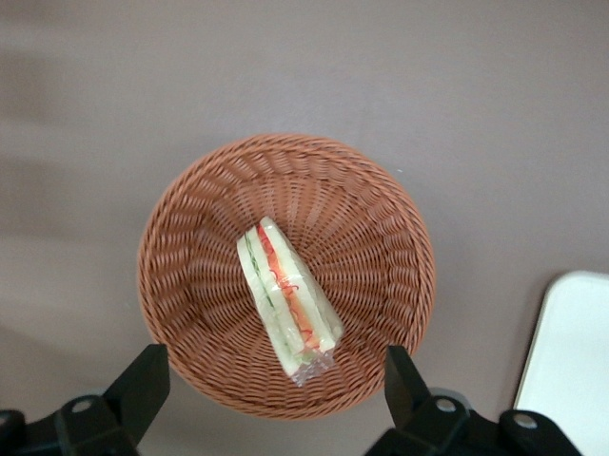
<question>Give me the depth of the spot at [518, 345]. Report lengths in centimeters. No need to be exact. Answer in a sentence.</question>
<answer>The distance between the camera and the spot at [518, 345] comes out to 43 centimeters.</answer>
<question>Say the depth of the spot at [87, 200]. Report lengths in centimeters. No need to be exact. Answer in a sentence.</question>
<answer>From where the picture was taken, the spot at [87, 200] is about 40 centimeters away.</answer>
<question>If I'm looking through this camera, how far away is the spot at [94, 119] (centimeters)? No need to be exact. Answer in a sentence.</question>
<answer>The camera is separated from the spot at [94, 119] by 39 centimeters.</answer>
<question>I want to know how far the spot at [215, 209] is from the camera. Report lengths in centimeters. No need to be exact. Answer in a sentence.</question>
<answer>From the viewpoint of this photo, the spot at [215, 209] is 39 centimeters away.</answer>
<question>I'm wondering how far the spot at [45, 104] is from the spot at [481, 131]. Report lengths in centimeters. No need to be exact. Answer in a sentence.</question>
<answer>A string stretched from the spot at [481, 131] to the spot at [45, 104] would measure 46 centimeters.</answer>
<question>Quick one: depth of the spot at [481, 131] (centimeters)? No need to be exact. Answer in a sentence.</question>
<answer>The camera is separated from the spot at [481, 131] by 39 centimeters.</answer>
